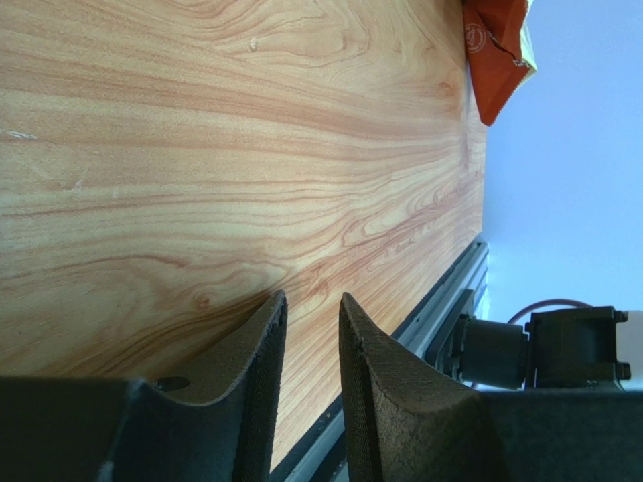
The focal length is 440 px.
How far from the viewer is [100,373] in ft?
0.30

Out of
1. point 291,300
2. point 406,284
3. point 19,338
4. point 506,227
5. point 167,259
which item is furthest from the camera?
point 506,227

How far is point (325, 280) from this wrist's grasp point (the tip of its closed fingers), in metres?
0.04

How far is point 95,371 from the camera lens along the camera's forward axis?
89mm

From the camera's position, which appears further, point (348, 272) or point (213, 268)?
point (348, 272)

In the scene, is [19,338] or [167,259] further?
[167,259]

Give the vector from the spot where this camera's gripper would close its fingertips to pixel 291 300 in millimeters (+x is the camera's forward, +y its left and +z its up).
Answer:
(11, 7, -2)

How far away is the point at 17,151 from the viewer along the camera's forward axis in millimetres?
73

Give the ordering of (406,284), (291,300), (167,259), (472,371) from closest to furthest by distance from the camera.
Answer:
1. (167,259)
2. (291,300)
3. (406,284)
4. (472,371)

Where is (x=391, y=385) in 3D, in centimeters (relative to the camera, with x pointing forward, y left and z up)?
(7.2, -1.2, -2.4)

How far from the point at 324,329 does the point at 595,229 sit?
59.1 centimetres

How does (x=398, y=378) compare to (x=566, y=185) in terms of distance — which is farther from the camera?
(x=566, y=185)

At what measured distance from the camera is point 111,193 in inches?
3.54

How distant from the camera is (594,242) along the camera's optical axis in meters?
0.63

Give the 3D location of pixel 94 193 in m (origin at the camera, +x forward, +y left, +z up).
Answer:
(0.086, 0.046, 0.009)

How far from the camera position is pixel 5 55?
0.07m

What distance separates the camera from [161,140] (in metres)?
0.10

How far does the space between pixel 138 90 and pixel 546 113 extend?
2.112ft

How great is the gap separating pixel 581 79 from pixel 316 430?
60.6 centimetres

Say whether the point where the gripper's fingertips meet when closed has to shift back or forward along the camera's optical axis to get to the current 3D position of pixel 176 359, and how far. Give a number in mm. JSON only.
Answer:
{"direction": "back", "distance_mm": 39}

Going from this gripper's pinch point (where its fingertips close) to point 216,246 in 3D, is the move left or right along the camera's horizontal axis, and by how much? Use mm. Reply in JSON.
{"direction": "left", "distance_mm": 25}

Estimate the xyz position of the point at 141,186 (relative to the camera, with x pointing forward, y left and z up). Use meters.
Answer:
(0.096, 0.040, 0.012)

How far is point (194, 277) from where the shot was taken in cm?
11.4

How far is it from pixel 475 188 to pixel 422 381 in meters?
0.51

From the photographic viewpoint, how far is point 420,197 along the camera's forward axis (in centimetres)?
31.2

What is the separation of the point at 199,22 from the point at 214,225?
0.05 m

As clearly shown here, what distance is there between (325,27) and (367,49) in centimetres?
4.5
